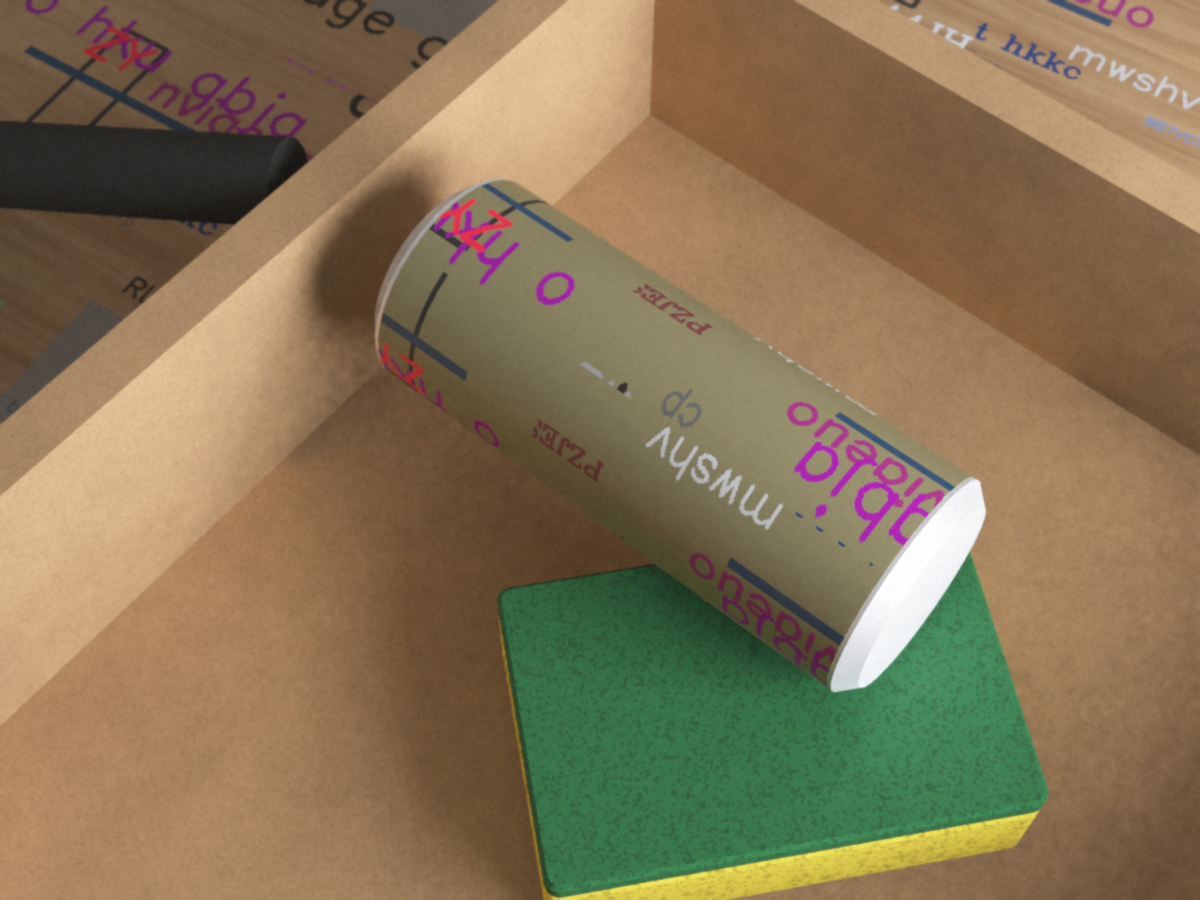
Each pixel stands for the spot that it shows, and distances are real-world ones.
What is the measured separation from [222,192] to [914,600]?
18.3 centimetres

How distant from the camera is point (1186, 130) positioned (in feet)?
1.62

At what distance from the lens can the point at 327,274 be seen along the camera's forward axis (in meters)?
0.40

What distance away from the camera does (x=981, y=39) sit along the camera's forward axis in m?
0.51

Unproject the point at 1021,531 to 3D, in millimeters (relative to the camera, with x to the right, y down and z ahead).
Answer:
(105, 20, 425)

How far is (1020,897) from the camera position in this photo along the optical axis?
37.8 centimetres

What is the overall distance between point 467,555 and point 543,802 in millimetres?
83

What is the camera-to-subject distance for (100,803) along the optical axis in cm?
38.9

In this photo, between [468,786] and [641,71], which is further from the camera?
[641,71]

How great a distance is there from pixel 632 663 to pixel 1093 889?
0.12 meters

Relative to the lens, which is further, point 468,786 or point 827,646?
point 468,786

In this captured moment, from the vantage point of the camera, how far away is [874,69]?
1.365 ft

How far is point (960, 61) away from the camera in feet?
1.34

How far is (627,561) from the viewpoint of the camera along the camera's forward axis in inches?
16.55

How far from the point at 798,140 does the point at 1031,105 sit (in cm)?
7.3

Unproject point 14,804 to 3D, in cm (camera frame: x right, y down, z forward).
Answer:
(-13.4, 8.1, 38.9)

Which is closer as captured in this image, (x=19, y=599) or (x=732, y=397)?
(x=732, y=397)
